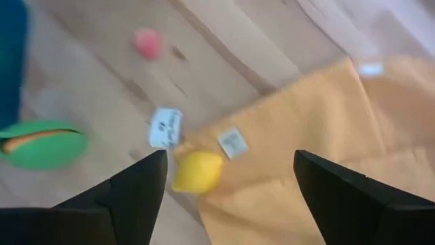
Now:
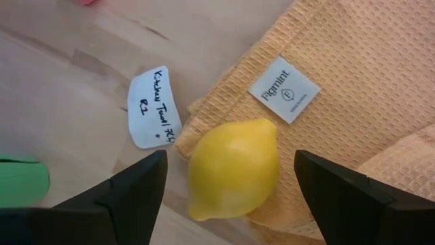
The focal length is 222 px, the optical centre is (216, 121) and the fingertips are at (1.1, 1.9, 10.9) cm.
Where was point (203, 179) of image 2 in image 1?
[185, 173]
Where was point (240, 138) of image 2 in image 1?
[206, 161]
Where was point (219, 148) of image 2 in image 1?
[194, 161]
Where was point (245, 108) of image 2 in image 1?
[212, 145]
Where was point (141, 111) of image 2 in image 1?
[158, 127]
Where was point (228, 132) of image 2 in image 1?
[200, 155]
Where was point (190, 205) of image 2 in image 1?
[173, 183]
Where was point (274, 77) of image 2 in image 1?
[230, 135]
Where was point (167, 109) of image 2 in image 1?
[173, 132]
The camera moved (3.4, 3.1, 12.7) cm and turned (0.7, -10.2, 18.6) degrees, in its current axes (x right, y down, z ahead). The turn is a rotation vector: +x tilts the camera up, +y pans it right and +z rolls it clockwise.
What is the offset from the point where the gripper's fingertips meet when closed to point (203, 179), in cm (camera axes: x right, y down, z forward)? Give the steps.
In image 1: (185, 173)
Lens distortion: small
Corrected for the turn = (185, 173) rotated by (-0.7, 10.2, -18.6) degrees = (243, 177)
Shift in x = 243 − 203 = 40 px
Pixels from centre = 243 − 216 = 27 px
Depth = (focal length × move right − pixels from centre × move ahead) / shift = (222 × 3.4 − 27 × 12.7) / 40 = (754.8 − 342.9) / 40 = 411.9 / 40 = 10.3 cm
Right of the camera = (x − centre x) × depth / focal length = (203 − 216) × 10.3 / 222 = -0.6 cm
Down from the camera = (y − centre y) × depth / focal length = (179 − 121) × 10.3 / 222 = 2.7 cm
From the fingertips = (right, down, depth) − fingertips = (-0.6, 2.7, 10.3) − (1.1, 1.9, 10.9) = (-1.7, 0.8, -0.6) cm
Between the fingers? yes
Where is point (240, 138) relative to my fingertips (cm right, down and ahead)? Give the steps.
In image 1: (206, 161)
Lens distortion: small
Corrected for the turn = (206, 161) rotated by (-0.7, 10.2, -18.6) degrees = (259, 159)
Shift in y = 159 − 138 = 21 px
Pixels from centre = 159 − 121 = 38 px
Depth = (focal length × move down − pixels from centre × move ahead) / shift = (222 × 3.1 − 38 × 12.7) / 21 = (688.2 − 482.6) / 21 = 205.6 / 21 = 9.8 cm
Right of the camera = (x − centre x) × depth / focal length = (240 − 216) × 9.8 / 222 = 1.1 cm
Down from the camera = (y − centre y) × depth / focal length = (138 − 121) × 9.8 / 222 = 0.8 cm
From the fingertips = (right, down, depth) − fingertips = (1.1, 0.8, 9.8) − (1.1, 1.9, 10.9) = (0.0, -1.1, -1.1) cm
Between the fingers? maybe
